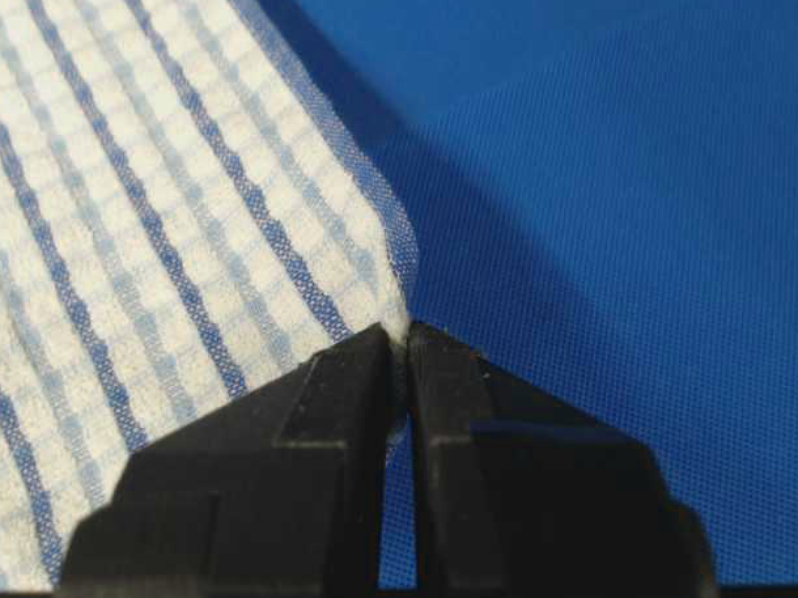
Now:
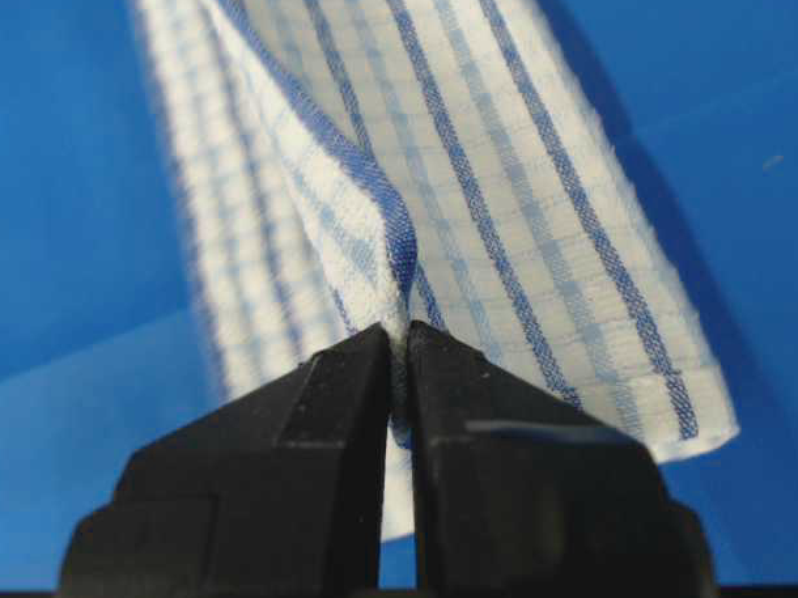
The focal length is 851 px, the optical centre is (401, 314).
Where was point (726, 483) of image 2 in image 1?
out of view
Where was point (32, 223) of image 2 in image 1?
out of view
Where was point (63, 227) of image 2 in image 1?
out of view
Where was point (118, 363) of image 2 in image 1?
out of view
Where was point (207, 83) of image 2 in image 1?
out of view
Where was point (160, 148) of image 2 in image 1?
out of view
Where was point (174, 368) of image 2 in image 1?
out of view
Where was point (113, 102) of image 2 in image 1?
out of view
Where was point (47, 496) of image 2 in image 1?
out of view
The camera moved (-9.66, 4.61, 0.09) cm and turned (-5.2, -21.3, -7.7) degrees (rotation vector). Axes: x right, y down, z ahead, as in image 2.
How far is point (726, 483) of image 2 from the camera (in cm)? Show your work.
Same point in image 1: out of view, so can't triangulate
Depth by eye ≈ 21.0 cm
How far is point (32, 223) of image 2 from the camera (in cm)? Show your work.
Same point in image 1: out of view, so can't triangulate
Depth by eye ≈ 31.5 cm
